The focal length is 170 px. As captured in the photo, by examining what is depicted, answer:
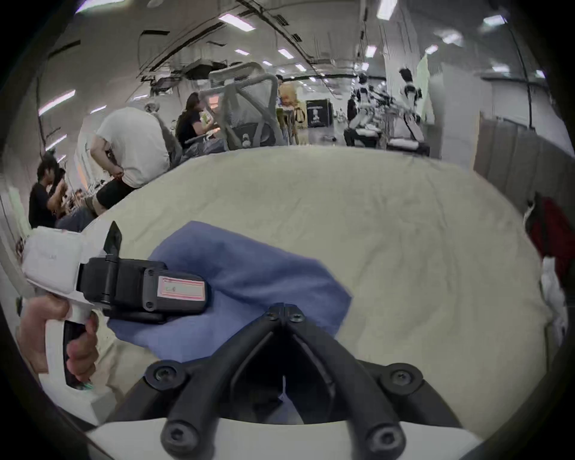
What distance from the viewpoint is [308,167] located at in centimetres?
53.4

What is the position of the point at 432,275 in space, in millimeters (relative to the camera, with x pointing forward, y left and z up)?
(173, -199, -61)

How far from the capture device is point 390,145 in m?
2.091

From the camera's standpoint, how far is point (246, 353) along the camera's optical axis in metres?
0.060

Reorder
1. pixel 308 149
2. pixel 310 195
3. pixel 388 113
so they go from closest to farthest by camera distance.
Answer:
pixel 310 195
pixel 308 149
pixel 388 113

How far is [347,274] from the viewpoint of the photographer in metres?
0.200

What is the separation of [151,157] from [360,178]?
1252 mm

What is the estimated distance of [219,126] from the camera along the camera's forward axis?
100.2cm

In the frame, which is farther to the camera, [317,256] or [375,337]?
[317,256]

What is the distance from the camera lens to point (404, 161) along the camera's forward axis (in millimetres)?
568

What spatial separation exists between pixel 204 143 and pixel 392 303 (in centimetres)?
180.4

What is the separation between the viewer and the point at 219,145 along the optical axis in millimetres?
1542

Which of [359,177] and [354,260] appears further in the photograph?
[359,177]

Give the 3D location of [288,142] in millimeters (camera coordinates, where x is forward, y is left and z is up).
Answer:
(1313, -6, 736)

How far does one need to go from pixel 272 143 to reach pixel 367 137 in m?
2.595

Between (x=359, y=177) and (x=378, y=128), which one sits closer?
(x=359, y=177)

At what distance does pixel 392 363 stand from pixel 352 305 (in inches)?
3.09

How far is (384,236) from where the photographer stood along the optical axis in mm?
244

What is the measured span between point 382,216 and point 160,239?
45.0 centimetres

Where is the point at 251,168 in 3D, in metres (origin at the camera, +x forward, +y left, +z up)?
(0.601, 0.135, 0.231)

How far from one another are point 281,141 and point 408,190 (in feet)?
3.279

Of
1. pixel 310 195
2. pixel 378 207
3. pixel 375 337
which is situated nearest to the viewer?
pixel 375 337

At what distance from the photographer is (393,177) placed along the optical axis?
0.433 metres
